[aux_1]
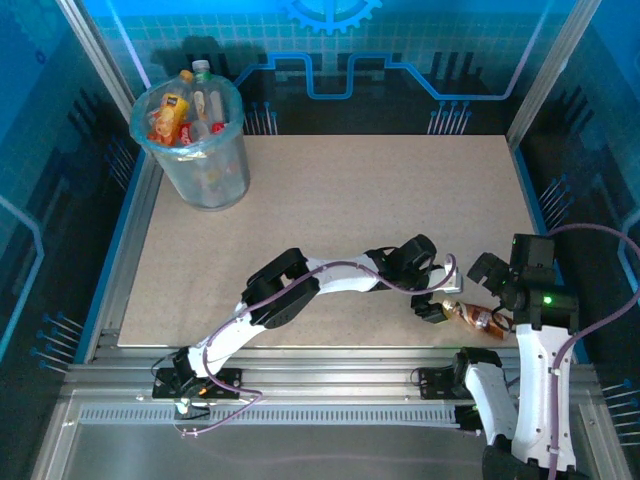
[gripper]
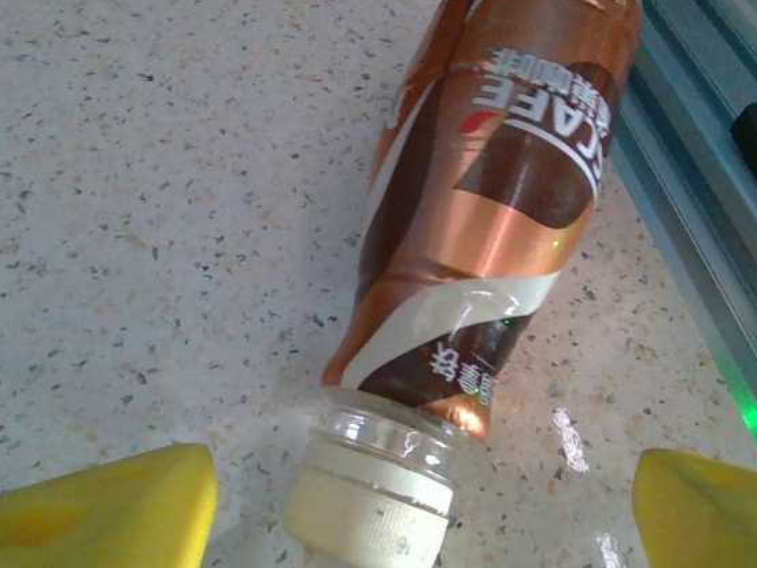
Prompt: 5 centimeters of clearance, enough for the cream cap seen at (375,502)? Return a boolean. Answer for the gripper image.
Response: True

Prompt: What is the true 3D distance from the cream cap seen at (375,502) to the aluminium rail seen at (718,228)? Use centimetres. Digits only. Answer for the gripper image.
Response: 16.0

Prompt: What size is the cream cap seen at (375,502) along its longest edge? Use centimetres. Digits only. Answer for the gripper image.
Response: 3.0

